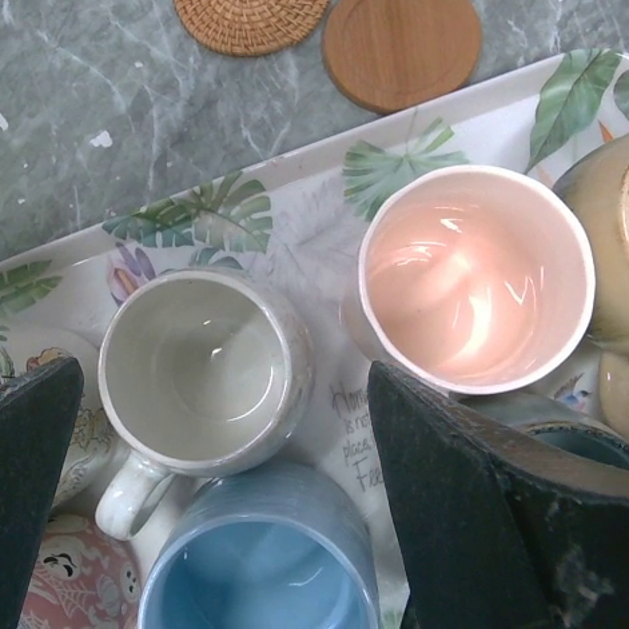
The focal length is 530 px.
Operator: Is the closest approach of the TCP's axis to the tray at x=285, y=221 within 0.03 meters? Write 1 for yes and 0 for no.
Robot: 0
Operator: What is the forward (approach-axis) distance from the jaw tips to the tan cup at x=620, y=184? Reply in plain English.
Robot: About 0.083 meters.
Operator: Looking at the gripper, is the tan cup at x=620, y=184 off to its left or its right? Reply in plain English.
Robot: Right, judging by the image.
